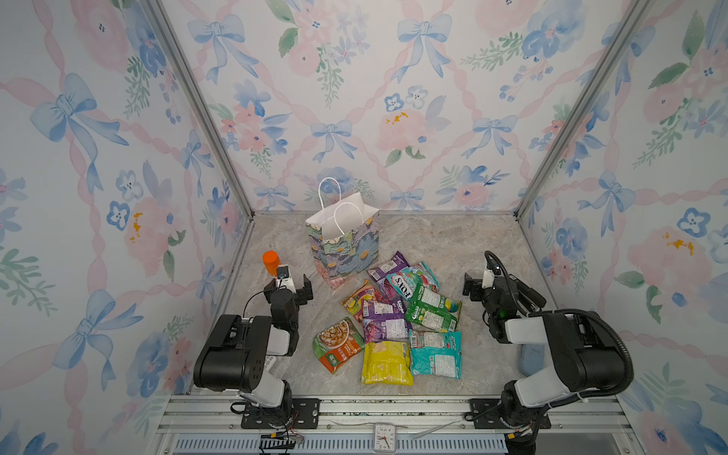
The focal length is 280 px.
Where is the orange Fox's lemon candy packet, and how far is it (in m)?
(353, 302), 0.929 m
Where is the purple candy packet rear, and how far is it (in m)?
(398, 262), 1.031 m
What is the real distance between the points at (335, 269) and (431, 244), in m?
0.42
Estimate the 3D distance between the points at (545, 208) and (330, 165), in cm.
86.2
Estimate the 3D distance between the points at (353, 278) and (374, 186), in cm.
39.8
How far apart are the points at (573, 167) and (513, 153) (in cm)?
19.7
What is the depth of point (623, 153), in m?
0.78
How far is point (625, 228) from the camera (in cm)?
75.9
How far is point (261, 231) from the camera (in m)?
1.18
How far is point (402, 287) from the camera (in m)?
0.96
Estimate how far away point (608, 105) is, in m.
0.82
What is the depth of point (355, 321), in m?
0.92
